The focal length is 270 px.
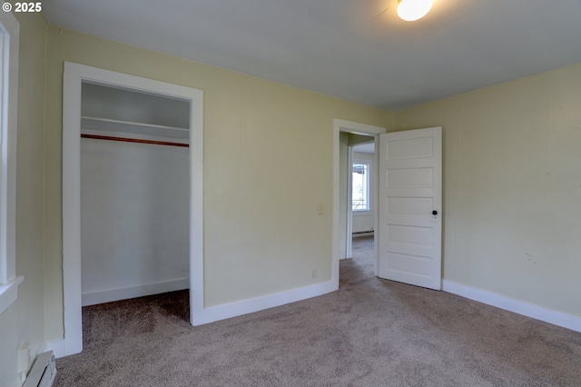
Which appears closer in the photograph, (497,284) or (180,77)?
(180,77)

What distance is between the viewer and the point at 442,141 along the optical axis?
11.5 feet

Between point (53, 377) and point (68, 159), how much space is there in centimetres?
147

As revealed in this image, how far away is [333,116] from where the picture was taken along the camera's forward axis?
346 cm

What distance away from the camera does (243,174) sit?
2828mm

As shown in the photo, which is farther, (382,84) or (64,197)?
(382,84)

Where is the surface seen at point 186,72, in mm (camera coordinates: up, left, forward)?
(1112, 954, 2508)

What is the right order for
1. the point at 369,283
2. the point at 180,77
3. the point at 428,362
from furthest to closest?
the point at 369,283
the point at 180,77
the point at 428,362

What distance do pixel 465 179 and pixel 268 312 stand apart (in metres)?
2.78

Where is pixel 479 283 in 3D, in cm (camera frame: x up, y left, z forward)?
(-105, -220, 317)

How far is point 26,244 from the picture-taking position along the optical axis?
65.6 inches

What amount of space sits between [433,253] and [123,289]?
379 centimetres

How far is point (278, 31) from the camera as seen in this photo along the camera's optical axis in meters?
2.04

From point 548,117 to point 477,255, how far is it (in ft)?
5.26

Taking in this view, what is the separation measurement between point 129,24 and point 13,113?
3.28ft

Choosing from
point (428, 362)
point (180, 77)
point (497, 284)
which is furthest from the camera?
point (497, 284)

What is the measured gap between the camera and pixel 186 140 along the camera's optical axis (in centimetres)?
350

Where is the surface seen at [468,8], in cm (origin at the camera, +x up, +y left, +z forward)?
(119, -115, 176)

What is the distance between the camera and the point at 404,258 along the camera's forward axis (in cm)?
376

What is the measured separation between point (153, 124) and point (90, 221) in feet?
4.24

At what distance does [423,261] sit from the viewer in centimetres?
359

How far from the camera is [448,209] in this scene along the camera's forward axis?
3.48 meters
